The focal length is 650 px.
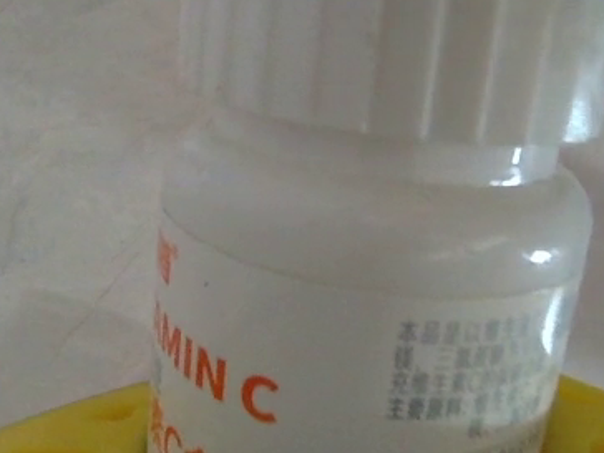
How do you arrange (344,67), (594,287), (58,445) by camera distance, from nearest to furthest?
(344,67) < (58,445) < (594,287)

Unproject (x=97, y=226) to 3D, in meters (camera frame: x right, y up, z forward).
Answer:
(-0.101, 0.000, 0.328)

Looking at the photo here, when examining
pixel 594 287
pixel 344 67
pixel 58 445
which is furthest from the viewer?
pixel 594 287

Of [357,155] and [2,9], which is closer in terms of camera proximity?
[357,155]

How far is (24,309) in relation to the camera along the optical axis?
0.309m

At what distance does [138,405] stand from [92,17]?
33.6 cm

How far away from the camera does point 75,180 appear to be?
0.335 m

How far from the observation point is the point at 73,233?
12.78 inches

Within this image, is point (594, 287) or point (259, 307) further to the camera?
point (594, 287)

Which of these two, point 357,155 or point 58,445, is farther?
point 58,445

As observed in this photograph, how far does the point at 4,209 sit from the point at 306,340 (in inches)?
12.18

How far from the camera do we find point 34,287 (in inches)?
12.30

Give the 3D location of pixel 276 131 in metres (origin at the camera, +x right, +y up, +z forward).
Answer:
(-0.002, 0.007, 0.051)

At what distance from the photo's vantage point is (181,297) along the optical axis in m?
0.057

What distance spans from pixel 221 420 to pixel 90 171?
302mm

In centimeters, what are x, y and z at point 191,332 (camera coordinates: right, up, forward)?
(-0.9, -0.9, 5.7)

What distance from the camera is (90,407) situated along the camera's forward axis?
8.3 centimetres

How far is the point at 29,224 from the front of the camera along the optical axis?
0.323m

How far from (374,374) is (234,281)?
0.042 feet

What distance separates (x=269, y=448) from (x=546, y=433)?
0.038 metres

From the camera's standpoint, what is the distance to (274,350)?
0.052m

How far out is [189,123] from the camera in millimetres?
357

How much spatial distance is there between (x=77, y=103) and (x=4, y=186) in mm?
58
